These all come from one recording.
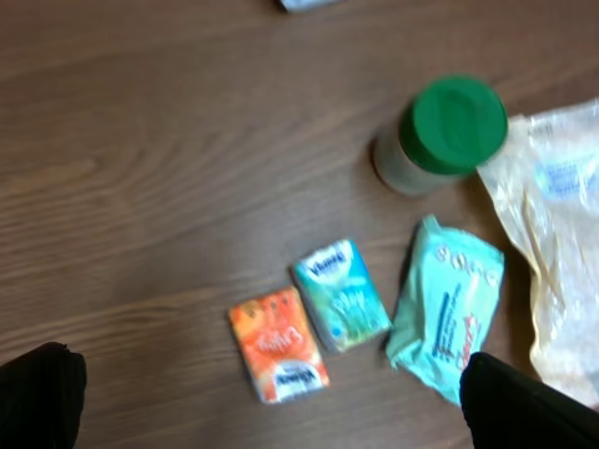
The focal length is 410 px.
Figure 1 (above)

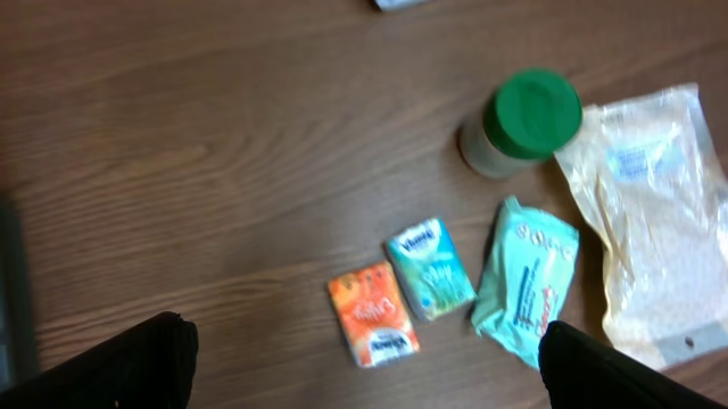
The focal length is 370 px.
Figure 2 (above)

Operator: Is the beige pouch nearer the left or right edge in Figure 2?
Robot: Right.
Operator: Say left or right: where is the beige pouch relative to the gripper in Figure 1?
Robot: Right.
